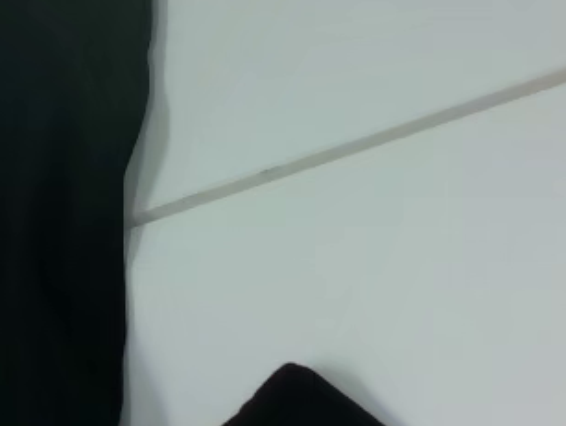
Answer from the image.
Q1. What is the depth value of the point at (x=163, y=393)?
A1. ~294 millimetres

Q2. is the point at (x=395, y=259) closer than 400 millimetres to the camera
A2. yes

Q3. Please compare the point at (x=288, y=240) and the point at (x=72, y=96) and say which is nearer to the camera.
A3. the point at (x=288, y=240)

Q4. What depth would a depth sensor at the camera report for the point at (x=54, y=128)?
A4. ~394 millimetres

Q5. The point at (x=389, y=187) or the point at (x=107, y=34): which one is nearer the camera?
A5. the point at (x=389, y=187)

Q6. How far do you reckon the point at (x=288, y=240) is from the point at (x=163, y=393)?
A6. ~57 millimetres

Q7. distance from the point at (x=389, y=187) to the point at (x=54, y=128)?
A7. ~138 millimetres

